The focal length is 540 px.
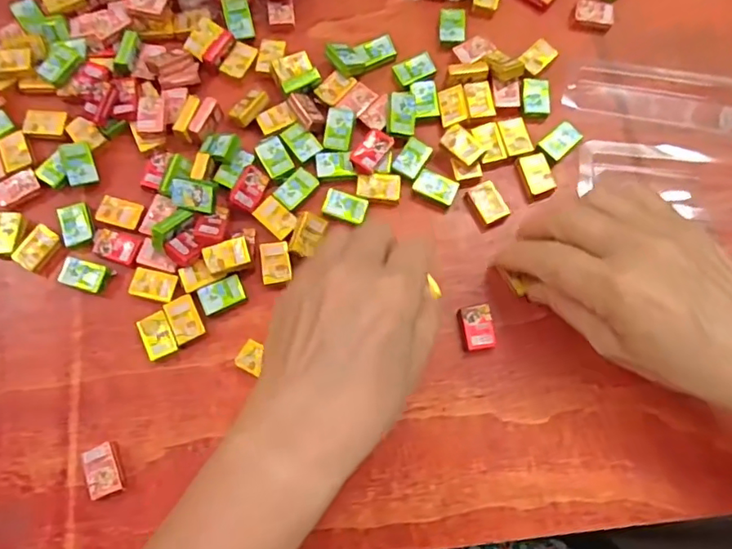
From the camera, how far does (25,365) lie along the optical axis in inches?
12.05

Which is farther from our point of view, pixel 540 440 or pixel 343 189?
pixel 343 189

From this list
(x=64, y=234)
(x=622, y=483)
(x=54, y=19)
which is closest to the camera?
(x=622, y=483)

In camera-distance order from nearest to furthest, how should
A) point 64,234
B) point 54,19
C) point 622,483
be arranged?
point 622,483 < point 64,234 < point 54,19

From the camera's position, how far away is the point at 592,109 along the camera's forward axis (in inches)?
13.44

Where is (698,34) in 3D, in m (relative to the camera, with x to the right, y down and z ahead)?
(0.226, -0.163, 0.365)

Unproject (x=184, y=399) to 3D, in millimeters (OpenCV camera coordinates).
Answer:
(-102, 70, 301)

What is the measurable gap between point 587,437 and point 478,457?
6.2 cm

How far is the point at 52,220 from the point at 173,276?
0.273 ft

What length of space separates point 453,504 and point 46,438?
22.5 centimetres

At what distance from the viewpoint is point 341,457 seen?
21.1cm

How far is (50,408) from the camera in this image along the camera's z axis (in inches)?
11.76

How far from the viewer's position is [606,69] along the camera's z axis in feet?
1.14

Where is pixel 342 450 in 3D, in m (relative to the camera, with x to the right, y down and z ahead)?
(-0.009, 0.069, 0.211)

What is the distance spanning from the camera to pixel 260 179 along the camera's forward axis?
1.072 ft

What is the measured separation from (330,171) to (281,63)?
7.8 cm

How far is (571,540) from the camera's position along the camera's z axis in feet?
1.13

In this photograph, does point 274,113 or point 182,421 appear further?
point 274,113

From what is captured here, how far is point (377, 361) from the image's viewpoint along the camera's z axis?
221 mm

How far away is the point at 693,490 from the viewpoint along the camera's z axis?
288 mm

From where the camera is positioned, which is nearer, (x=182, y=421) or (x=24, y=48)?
(x=182, y=421)

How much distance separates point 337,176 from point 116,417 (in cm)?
18.8

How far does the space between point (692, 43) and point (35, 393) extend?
46.8 cm
